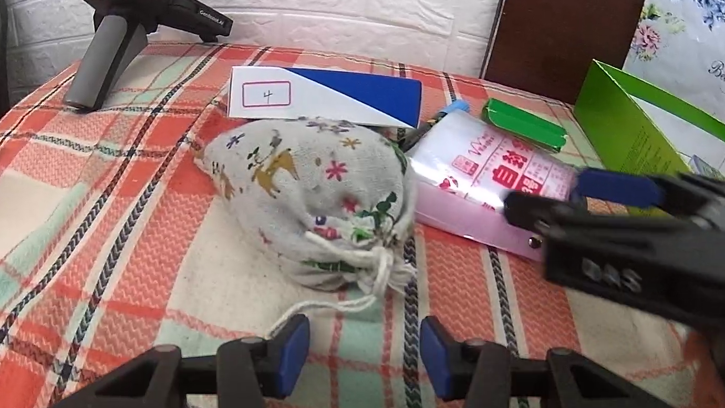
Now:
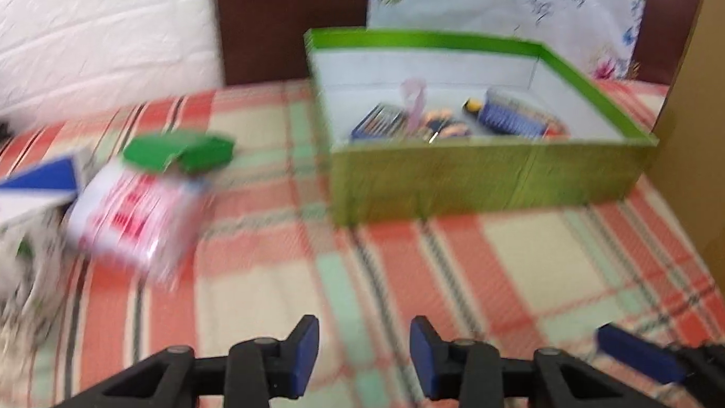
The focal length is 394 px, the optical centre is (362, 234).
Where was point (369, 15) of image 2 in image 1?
[625, 62]
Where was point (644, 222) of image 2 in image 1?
out of view
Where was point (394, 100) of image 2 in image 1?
hidden
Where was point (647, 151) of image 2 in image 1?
out of view
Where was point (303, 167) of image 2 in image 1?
hidden
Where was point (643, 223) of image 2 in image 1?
out of view
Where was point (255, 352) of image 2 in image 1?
on the gripper
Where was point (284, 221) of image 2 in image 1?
hidden
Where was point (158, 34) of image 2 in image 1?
[436, 2]
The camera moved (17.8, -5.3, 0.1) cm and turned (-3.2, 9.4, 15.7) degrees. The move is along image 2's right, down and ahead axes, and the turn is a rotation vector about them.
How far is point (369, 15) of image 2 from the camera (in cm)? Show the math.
Match in image 1: (625, 62)
Lens distortion: too large to triangulate
Depth ~ 39.2 cm
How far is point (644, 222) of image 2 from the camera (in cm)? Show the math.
Match in image 1: out of view, so can't triangulate
Depth ~ 29.0 cm
